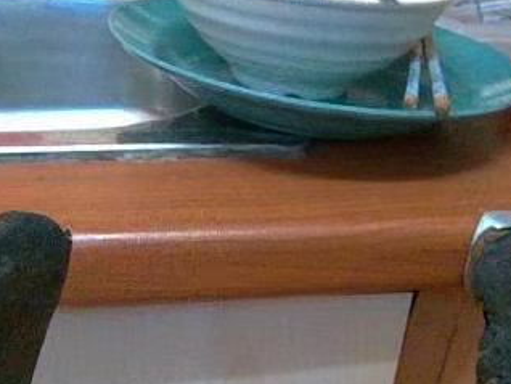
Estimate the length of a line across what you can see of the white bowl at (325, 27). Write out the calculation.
Real size: about 12.1 cm
Opposite edges: (186, 11), (420, 38)
Size in the image = sqrt((420 - 186)^2 + (38 - 11)^2) = 236 px
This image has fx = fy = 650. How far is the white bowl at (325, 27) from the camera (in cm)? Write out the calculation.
Depth = focal length * real size / size in the image = 650 * 12.1 / 236 = 33.3 cm
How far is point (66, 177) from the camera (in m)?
0.291
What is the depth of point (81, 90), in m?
0.699
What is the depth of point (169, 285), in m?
0.259
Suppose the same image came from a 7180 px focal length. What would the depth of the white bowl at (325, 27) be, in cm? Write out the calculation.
Depth = focal length * real size / size in the image = 7180 * 12.1 / 236 = 368.1 cm
